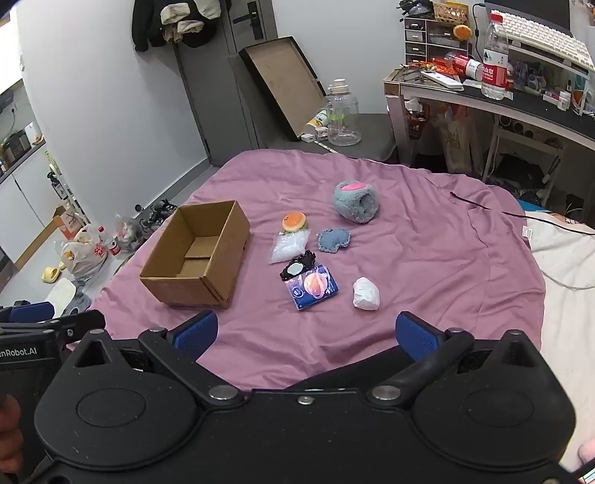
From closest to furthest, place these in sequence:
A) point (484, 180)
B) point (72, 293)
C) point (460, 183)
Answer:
1. point (460, 183)
2. point (484, 180)
3. point (72, 293)

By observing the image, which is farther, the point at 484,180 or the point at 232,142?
the point at 232,142

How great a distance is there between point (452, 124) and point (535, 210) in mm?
447

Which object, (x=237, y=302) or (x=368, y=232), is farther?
(x=368, y=232)

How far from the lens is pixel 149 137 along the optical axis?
1388mm

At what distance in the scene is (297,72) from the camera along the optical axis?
1.014 meters

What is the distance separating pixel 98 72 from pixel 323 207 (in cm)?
144.4

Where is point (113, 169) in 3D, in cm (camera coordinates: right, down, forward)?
(-108.4, -42.9, 125.4)

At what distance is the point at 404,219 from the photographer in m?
0.532

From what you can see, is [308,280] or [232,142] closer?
[308,280]

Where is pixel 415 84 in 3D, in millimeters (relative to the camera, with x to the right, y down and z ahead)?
(263, -384, 547)

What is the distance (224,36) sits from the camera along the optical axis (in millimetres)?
1105

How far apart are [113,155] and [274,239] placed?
51.29 inches

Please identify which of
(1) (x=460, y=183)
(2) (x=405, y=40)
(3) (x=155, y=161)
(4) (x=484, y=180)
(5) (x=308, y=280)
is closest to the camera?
(5) (x=308, y=280)

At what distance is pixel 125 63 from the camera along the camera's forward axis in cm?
104.7

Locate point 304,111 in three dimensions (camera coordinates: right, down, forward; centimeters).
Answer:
(-0.7, -52.7, 101.2)

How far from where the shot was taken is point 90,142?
1.077 m

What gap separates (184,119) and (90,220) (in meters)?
0.887

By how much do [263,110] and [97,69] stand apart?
1043 millimetres

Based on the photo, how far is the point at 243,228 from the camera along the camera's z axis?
1.792 feet

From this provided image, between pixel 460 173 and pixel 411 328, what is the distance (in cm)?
97.9

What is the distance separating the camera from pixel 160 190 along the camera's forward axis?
157.7 centimetres

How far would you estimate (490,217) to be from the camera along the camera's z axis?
19.37 inches
